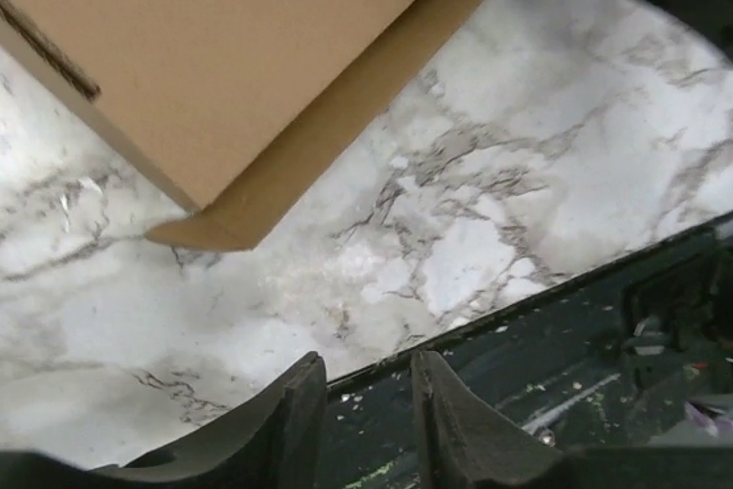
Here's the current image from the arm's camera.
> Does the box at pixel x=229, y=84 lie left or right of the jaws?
left
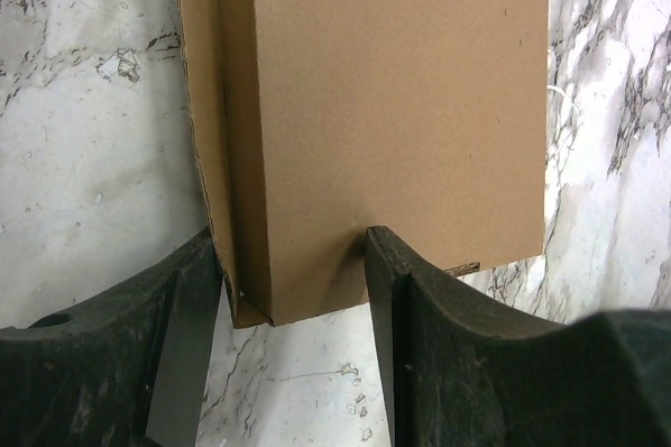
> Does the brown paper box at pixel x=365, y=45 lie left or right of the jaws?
right
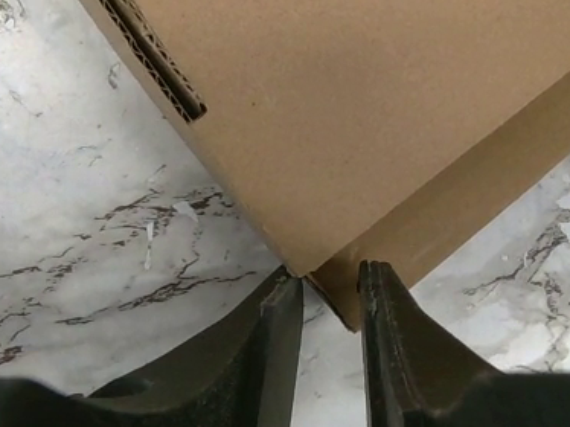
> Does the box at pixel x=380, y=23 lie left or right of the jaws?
right
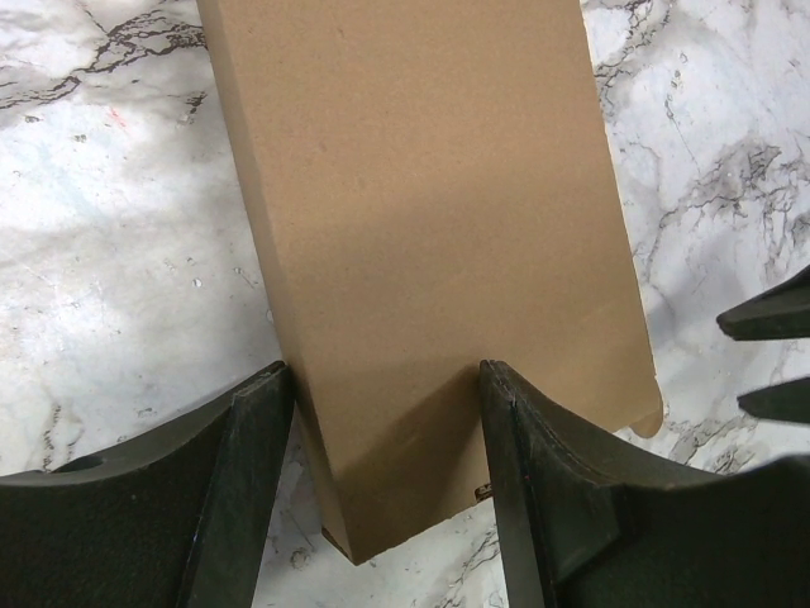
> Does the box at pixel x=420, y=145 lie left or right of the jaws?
right
